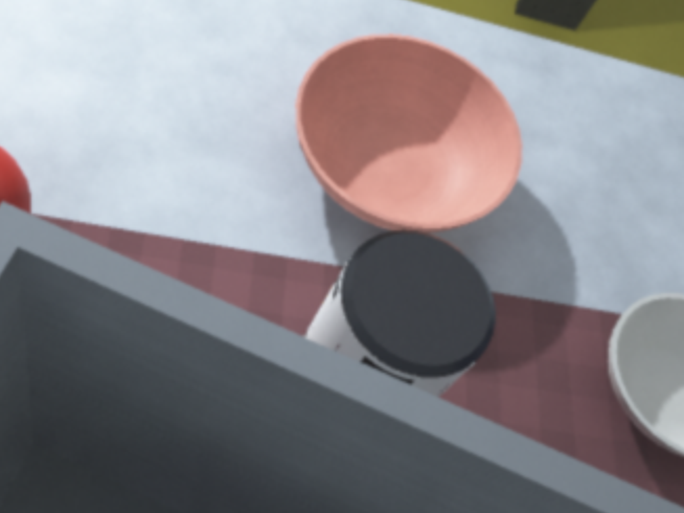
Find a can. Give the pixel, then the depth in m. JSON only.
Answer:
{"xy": [408, 310], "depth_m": 0.437}

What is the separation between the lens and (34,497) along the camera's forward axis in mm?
459

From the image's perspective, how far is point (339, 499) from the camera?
37.2 cm

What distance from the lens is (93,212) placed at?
54.1cm

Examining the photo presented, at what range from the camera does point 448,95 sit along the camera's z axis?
0.618m
